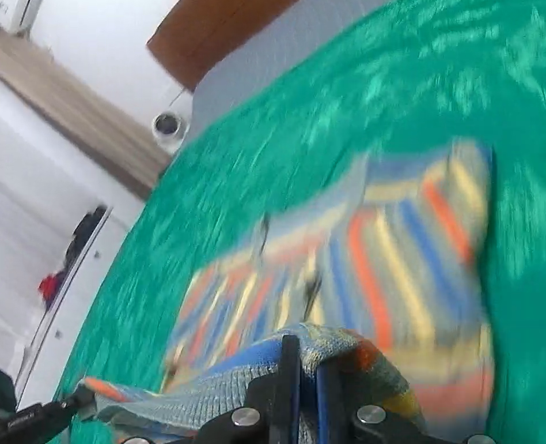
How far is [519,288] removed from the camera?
0.180 m

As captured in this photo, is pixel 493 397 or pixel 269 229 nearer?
pixel 493 397

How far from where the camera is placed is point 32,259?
2410 mm

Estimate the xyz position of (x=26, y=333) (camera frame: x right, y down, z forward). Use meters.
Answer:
(-1.958, 0.804, 2.182)

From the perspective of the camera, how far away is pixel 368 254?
292 millimetres

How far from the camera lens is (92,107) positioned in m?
2.283

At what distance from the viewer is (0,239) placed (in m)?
2.263

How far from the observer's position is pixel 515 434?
129 mm

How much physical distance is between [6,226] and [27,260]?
1.116ft

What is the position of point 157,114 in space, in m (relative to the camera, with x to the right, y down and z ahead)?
(-0.848, -0.791, 2.418)

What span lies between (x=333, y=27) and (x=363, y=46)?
515mm

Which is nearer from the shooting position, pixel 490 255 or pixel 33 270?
pixel 490 255

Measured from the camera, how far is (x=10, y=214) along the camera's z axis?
2.370 m

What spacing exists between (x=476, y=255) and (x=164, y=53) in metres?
2.149

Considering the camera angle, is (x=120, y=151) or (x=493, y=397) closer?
(x=493, y=397)

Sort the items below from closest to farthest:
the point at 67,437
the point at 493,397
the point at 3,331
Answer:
1. the point at 493,397
2. the point at 67,437
3. the point at 3,331

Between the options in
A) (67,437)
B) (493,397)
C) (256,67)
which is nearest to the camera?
(493,397)

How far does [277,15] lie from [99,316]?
1483 mm

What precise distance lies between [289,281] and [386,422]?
0.945 ft

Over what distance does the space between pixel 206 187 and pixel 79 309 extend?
168.3 centimetres

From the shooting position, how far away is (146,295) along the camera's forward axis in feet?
2.205

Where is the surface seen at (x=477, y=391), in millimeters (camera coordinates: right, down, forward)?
(111, 92, 155)

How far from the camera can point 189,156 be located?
1267 mm
